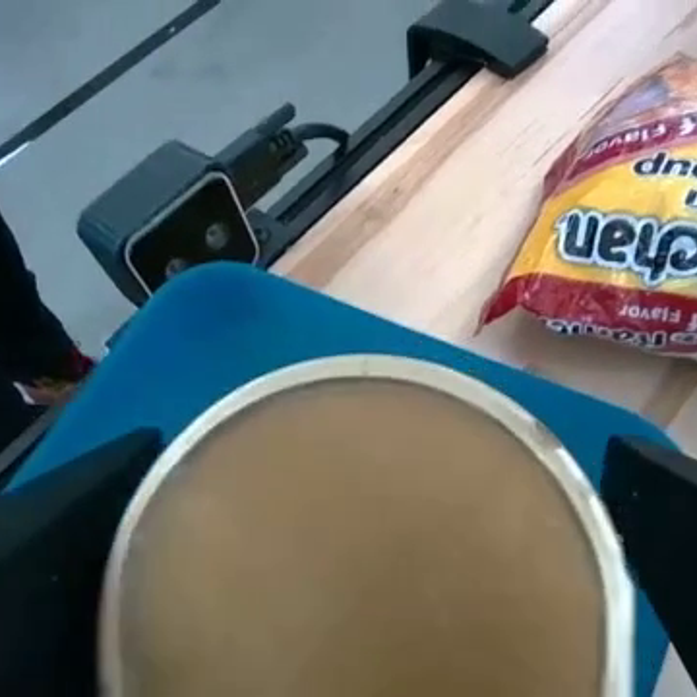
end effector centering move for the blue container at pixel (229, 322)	34 millimeters to the left / 10 millimeters up
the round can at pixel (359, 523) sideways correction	7 millimeters to the left
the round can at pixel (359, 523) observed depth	73 millimeters
